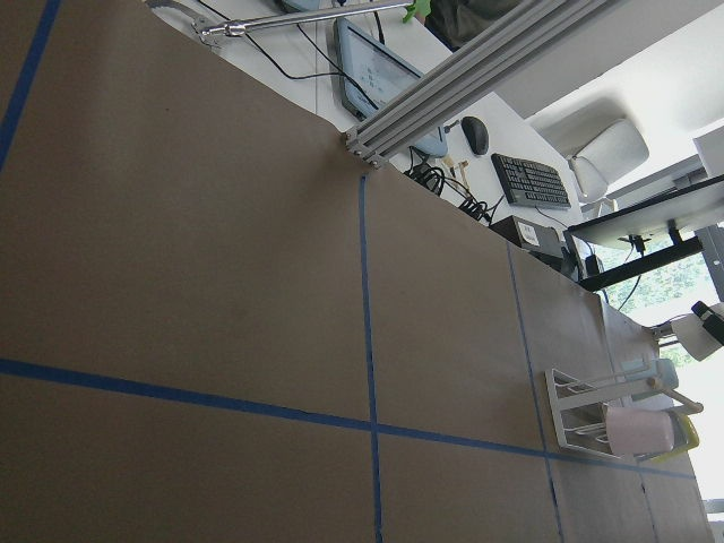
Query: How much distance separates the camera from the point at x=421, y=86?
A) 1.02 m B) 0.65 m C) 1.60 m
Result: B)
Query: Along the viewing direction, how far away is the point at x=384, y=136?
A) 4.42 m B) 1.30 m C) 2.40 m D) 0.71 m
Result: D)
Query: Would the point at x=50, y=115 be more than 0.9 m from the camera in this shot?
A) Yes B) No
Result: B)
Query: Determine the additional camera distance of the point at x=692, y=24 over the point at x=286, y=227.
A) 1.47 m B) 0.41 m C) 2.77 m D) 0.78 m
Result: A)
Query: Estimate depth: the point at x=109, y=101.
A) 0.98 m B) 0.49 m C) 1.96 m D) 3.93 m
Result: B)
Query: Tell me the distance from the camera to the point at x=350, y=115.
A) 0.48 m B) 0.24 m C) 1.95 m D) 0.97 m
Result: D)
